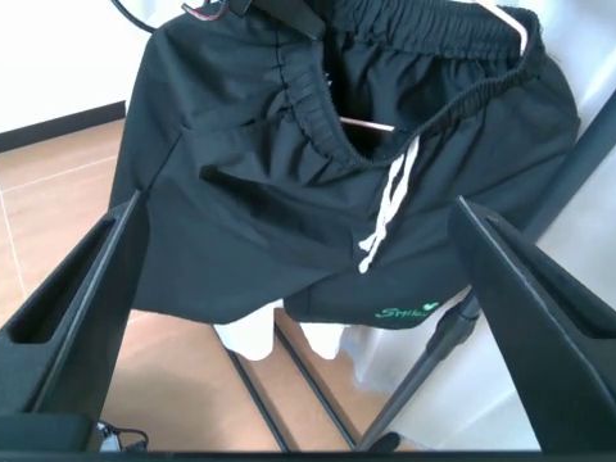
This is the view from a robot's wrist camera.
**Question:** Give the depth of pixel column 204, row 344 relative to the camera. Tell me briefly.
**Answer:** Looks like 1.25 m.

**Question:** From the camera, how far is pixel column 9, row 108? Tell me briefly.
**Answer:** 1.67 m, roughly.

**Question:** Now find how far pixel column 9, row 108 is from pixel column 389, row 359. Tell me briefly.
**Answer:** ~1.85 m

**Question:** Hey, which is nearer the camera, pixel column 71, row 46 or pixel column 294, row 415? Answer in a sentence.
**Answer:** Pixel column 294, row 415 is closer to the camera.

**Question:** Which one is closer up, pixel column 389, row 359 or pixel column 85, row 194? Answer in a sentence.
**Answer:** That's pixel column 389, row 359.

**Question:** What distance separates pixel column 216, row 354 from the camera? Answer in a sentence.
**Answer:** It's about 1.24 m away.

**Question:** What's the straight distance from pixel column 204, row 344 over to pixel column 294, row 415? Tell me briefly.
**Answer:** Estimated: 0.34 m.

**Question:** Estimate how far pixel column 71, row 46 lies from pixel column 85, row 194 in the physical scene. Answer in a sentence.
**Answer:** It's about 0.67 m.

